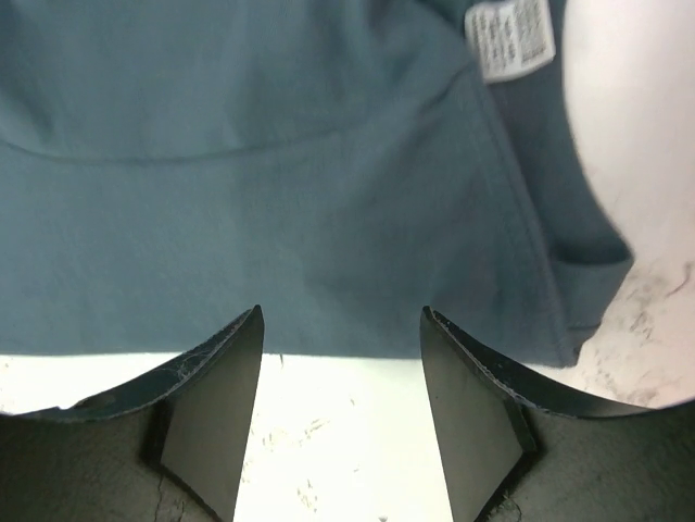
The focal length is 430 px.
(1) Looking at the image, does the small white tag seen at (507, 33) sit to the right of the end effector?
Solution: Yes.
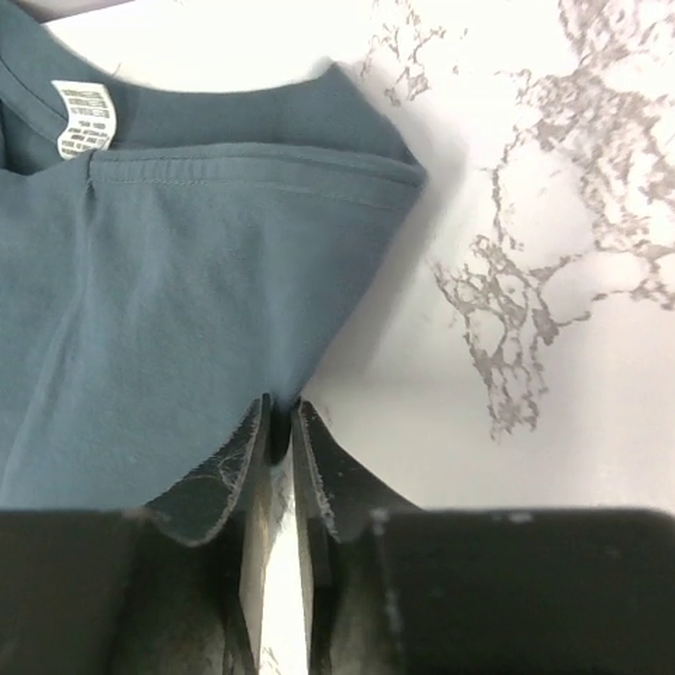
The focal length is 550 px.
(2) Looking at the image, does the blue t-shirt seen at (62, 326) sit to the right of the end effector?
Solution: No.
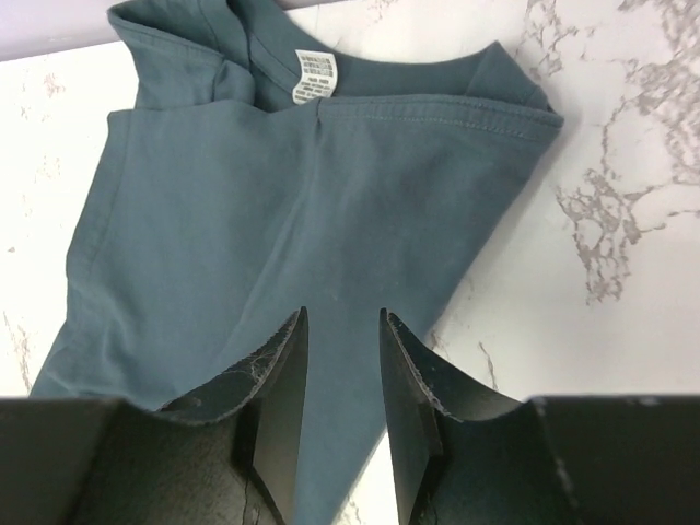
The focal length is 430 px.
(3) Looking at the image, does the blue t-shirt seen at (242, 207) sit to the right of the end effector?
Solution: No.
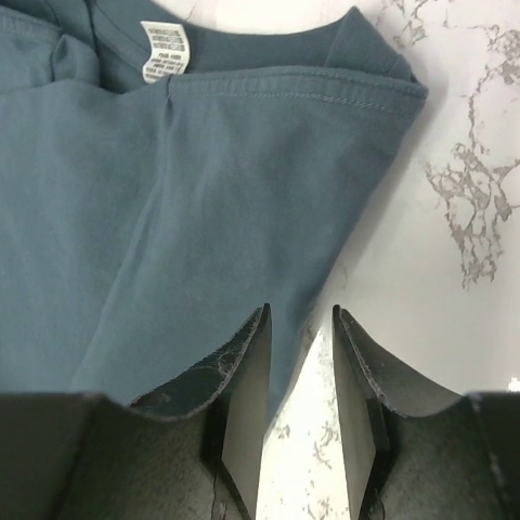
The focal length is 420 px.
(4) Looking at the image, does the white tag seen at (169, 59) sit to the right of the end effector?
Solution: No.
